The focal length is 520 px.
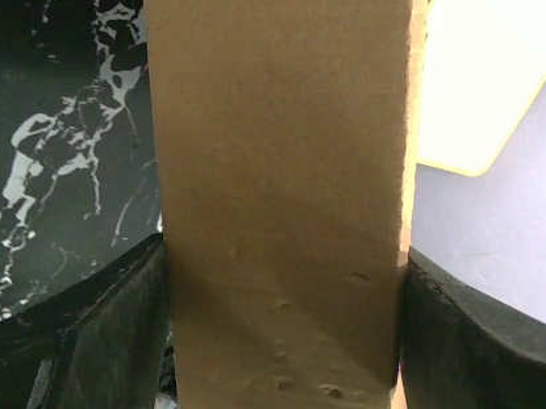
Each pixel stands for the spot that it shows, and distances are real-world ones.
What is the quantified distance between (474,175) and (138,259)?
0.603 m

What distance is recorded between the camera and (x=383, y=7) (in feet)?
0.326

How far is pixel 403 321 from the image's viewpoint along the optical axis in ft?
0.407

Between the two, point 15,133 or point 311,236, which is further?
point 15,133

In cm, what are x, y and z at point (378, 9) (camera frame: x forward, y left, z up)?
(10.0, -2.1, 3.9)

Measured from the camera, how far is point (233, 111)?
0.116m

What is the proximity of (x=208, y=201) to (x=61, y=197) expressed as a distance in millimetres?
184

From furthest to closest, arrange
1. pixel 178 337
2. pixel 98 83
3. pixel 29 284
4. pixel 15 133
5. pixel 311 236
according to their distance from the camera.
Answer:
pixel 29 284 → pixel 98 83 → pixel 15 133 → pixel 178 337 → pixel 311 236

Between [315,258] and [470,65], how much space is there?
49.8 cm

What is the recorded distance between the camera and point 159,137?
123 millimetres

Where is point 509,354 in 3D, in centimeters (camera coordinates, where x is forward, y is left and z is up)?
(6.7, -3.1, -2.0)

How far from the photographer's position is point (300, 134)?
0.371 feet

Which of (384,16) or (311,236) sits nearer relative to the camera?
(384,16)

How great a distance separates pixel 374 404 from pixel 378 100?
0.076 m

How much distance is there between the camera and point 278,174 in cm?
11.8

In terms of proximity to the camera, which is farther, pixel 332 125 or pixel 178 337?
pixel 178 337

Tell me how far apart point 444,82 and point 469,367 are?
1.690 ft

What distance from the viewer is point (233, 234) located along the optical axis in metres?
0.126

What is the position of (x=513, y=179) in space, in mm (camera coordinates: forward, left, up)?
(697, -331, 35)

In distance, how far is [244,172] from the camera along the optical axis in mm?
120

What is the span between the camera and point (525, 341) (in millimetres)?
73

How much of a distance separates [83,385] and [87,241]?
25.2 cm

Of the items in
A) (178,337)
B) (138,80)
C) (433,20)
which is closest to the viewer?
(178,337)
